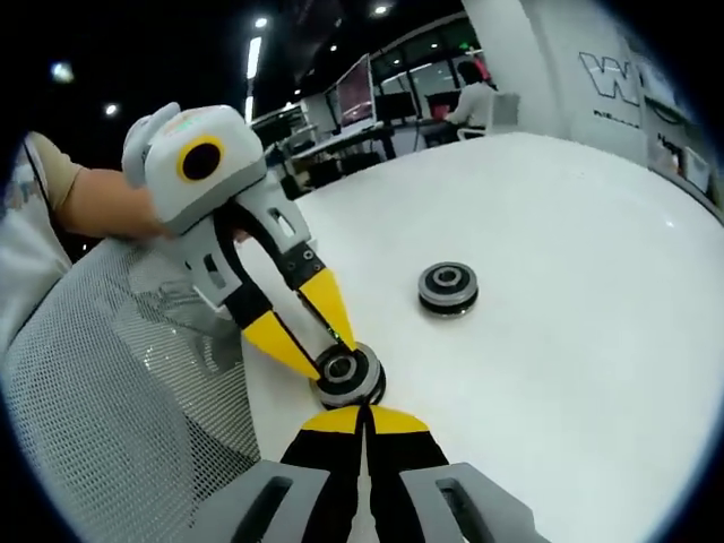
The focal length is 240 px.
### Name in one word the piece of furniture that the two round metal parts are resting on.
table

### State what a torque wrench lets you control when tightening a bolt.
The tightening torque applied

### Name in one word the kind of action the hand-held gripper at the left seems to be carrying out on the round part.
grasping

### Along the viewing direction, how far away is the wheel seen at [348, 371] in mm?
Roughly 126 mm.

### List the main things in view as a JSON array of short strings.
["white table", "round metal and black parts", "grippers with yellow tips", "grey mesh chair back", "person's arm", "seated person in the background", "monitor", "ceiling lights"]

